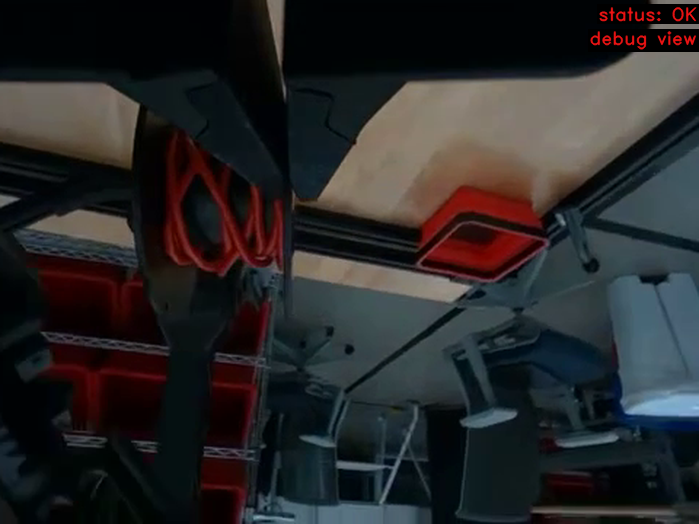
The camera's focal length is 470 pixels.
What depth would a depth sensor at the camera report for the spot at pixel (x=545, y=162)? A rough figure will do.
48 centimeters
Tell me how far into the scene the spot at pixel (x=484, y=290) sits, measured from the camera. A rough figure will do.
229 centimeters
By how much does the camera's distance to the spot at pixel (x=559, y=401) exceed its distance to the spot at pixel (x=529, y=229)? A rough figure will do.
178 centimeters
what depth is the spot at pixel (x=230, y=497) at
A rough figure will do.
158 centimeters
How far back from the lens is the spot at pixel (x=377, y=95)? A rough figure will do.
6 centimeters
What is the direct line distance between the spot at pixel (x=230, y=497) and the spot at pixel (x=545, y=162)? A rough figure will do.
154 centimeters
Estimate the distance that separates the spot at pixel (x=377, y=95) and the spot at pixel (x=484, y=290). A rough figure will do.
232 centimeters
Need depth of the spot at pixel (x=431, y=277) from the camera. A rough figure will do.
70 centimeters
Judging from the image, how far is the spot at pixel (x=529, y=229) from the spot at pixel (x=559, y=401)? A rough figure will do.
207 centimeters
